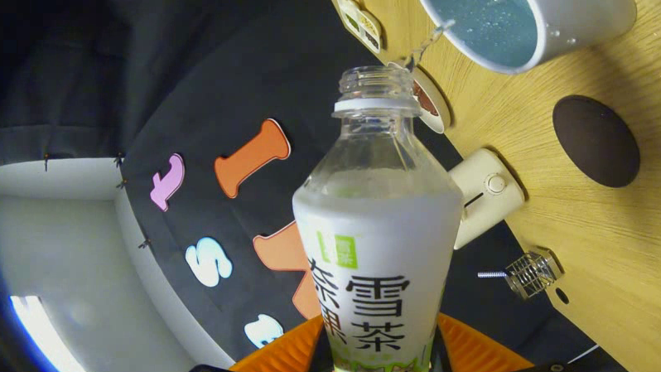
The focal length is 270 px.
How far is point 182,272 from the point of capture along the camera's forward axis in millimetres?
965

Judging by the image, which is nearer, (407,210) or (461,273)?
(407,210)

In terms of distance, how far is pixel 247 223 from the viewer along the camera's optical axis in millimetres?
819

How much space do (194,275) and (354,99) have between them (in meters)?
1.11

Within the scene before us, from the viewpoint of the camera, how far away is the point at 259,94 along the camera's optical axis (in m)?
0.80

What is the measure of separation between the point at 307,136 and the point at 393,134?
0.68 meters

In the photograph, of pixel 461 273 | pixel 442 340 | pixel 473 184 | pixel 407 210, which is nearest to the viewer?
pixel 407 210

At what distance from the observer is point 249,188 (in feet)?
2.66

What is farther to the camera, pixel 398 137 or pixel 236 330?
pixel 236 330

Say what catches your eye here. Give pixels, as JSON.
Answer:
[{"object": "dark round coaster", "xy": [596, 140]}, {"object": "clear plastic bottle", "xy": [379, 226]}, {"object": "card-like tag", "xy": [359, 21]}]

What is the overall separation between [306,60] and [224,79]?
0.32 meters

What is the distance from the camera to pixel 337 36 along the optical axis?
721 millimetres

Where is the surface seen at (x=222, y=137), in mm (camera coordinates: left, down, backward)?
(364, -184, -844)

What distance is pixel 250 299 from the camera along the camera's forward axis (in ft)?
2.76

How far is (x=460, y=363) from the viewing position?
0.07 m

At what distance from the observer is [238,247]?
836 millimetres

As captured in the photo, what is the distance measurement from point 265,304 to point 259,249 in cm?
22.7

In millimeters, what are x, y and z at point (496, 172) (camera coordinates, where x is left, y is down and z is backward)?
(-248, -27, -354)
